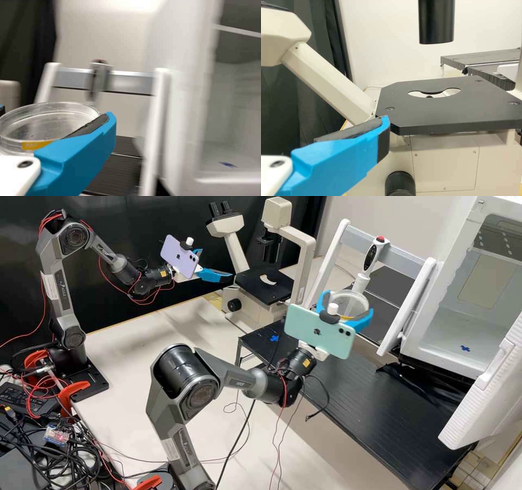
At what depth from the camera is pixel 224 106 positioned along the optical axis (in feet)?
1.915

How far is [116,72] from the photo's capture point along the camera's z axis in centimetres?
41.0

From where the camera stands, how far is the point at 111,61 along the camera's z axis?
908 mm

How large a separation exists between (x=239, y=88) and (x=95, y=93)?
44.1 centimetres

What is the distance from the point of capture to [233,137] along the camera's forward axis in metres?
0.560

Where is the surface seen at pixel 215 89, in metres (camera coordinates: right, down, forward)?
(0.269, -0.025, 0.582)

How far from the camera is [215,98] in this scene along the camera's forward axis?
584mm

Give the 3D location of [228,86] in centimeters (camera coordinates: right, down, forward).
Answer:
(30.8, -3.5, 57.7)

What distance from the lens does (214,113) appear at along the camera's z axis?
58.7cm

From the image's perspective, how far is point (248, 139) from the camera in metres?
0.503

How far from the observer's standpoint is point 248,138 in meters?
0.504

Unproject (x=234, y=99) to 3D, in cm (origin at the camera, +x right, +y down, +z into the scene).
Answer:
(32.5, 0.5, 57.4)

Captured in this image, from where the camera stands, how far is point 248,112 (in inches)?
20.35
